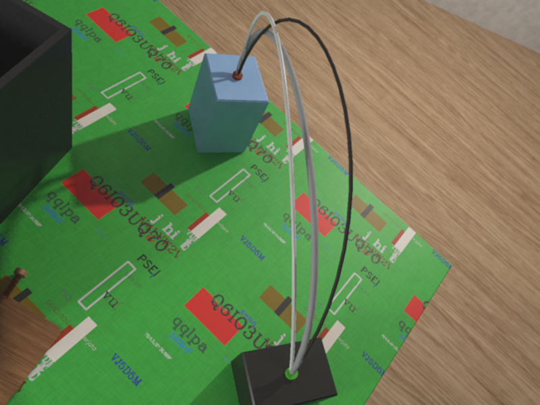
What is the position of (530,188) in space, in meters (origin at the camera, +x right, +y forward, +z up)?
(1.291, 2.424, 0.069)

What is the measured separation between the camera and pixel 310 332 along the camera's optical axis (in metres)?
0.554

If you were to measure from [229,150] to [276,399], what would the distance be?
388mm

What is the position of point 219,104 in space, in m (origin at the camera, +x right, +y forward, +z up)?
(-0.070, 0.676, 0.136)

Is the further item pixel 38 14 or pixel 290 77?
pixel 290 77

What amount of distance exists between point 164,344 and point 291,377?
0.163 meters

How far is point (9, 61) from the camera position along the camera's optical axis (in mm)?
594

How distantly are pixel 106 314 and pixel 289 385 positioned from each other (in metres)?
0.240

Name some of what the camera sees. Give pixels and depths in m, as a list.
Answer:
- bolt (14, 281): 0.578 m

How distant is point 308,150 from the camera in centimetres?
56.1

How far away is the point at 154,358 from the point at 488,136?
2366mm

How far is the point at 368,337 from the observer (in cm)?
71.1

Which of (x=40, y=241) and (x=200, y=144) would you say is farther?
(x=200, y=144)

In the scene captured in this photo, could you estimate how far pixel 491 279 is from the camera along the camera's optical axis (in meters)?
2.045

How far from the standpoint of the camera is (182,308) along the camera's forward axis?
2.105ft

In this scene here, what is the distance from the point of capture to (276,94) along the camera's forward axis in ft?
7.093

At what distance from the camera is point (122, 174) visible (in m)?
0.709

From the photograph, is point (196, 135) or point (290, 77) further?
point (196, 135)
